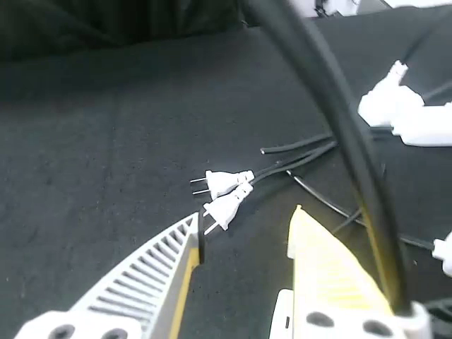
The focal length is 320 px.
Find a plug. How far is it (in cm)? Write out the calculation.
Position in the image: (220, 183)
Endpoints: (217, 172), (227, 192)
Size in the image = √((227 − 217)² + (192 − 172)²) = 22 px
Real size ≈ 1.9 cm
Depth = focal length × real size / size in the image = 320 × 1.9 / 22 = 27.6 cm
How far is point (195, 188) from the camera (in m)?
0.266
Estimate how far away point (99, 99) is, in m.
0.342
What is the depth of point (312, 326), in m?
0.069
